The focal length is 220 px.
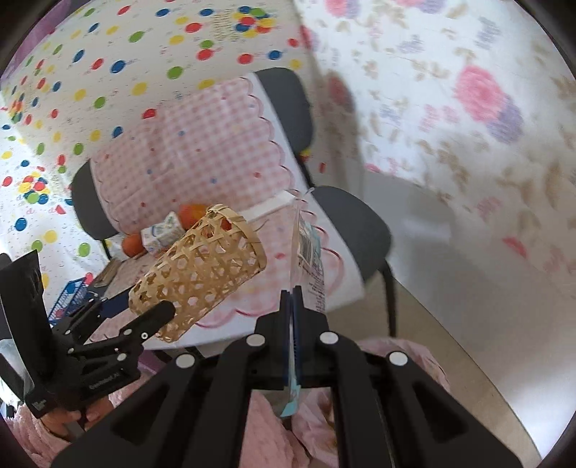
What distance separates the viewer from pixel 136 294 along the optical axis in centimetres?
16.9

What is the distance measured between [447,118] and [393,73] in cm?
17.7

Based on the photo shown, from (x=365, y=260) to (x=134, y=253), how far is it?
0.620 metres

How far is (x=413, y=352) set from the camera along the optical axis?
1.069 feet

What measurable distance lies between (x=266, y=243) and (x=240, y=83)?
430 millimetres

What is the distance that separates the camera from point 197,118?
0.475 m

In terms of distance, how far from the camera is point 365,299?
76.8 centimetres

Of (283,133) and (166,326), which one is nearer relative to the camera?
(166,326)

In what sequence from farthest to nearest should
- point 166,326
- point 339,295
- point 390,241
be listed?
point 390,241, point 339,295, point 166,326

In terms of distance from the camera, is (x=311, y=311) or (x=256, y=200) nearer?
(x=311, y=311)

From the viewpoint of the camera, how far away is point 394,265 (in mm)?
772

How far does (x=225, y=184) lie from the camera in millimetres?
556

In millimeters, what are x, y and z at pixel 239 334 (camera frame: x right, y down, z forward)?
(-65, 126, 284)

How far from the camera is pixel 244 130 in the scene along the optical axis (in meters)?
0.500

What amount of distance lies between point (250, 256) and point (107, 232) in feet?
2.114

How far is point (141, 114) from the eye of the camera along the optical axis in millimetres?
508

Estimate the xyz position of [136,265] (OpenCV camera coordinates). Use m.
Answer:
(-0.403, 0.061, 0.492)
